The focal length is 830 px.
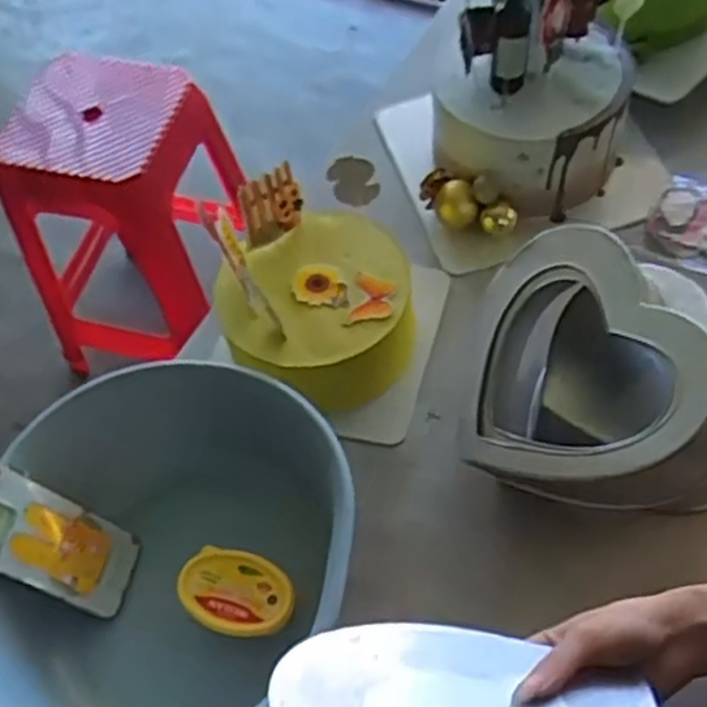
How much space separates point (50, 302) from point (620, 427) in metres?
1.126

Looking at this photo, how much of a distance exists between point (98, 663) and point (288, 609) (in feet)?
0.520

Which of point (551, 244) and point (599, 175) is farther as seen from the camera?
point (599, 175)

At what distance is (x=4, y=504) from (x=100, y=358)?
103.4 cm

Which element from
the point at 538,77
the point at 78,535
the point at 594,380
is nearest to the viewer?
the point at 78,535

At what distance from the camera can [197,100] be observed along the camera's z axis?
55.40 inches

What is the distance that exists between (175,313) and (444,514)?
0.864m

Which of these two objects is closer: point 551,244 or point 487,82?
point 551,244

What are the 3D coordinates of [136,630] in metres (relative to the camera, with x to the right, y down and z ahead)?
(-0.181, 0.231, 0.664)

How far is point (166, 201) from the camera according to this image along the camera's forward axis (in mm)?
1300

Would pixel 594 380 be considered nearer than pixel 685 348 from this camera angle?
No

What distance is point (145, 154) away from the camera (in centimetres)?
131.3

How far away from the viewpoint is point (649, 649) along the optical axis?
1.395ft

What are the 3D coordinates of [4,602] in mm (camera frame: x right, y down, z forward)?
(-264, 189, 610)

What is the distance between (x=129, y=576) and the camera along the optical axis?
68.1 cm

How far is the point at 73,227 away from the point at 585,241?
94.6 cm

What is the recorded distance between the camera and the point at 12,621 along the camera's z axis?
60.6 cm

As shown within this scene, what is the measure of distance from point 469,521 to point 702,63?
58.7cm

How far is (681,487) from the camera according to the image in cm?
62.0

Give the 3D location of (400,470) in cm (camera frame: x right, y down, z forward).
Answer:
(4.3, 10.8, 74.2)

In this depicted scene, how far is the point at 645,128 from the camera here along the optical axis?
3.008ft

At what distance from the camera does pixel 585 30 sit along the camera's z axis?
0.841 m

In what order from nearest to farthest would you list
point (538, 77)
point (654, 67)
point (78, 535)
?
1. point (78, 535)
2. point (538, 77)
3. point (654, 67)
